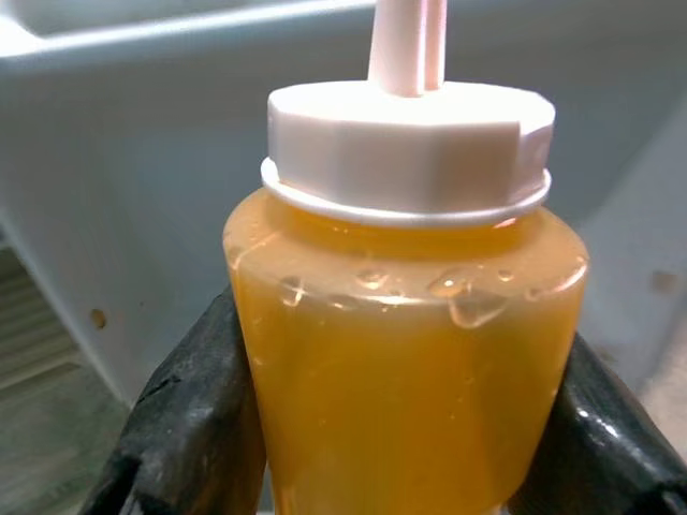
[INFO] the spot at pixel [496, 236] depth estimate: 6.0 centimetres.
[INFO] Euclidean distance the spot at pixel [404, 68] to the spot at pixel [315, 415]: 4.9 centimetres.
[INFO] the spot at pixel [262, 467] camera depth: 7.2 centimetres.
[INFO] the spot at pixel [404, 68] vs the spot at pixel [120, 37] nearer camera: The spot at pixel [404, 68].
